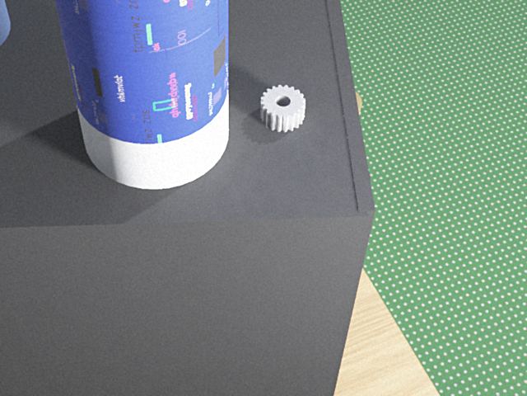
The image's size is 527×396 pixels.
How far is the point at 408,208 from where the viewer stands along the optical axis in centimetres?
227.0

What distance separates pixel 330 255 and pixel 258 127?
0.297 feet

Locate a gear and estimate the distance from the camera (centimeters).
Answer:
[282,108], 53.4 centimeters

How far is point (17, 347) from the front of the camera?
60.5 cm

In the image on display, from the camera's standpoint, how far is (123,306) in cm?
56.9

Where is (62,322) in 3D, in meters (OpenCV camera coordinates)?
(-0.134, 0.082, 0.580)

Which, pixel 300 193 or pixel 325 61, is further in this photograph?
pixel 325 61

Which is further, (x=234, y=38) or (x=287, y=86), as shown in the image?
(x=234, y=38)

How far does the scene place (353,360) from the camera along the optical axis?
98.4cm

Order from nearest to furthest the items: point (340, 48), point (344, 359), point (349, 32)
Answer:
point (340, 48) → point (344, 359) → point (349, 32)

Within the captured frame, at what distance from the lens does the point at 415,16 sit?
2.716 meters

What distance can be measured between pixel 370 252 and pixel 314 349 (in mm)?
1568

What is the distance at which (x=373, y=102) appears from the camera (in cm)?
249.0

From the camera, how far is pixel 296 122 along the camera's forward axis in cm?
53.8

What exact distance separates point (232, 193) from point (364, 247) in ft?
0.295

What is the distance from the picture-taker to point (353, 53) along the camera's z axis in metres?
2.609

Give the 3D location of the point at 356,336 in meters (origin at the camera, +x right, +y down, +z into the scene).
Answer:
(0.107, 0.158, 1.002)

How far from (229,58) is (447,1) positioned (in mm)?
2327
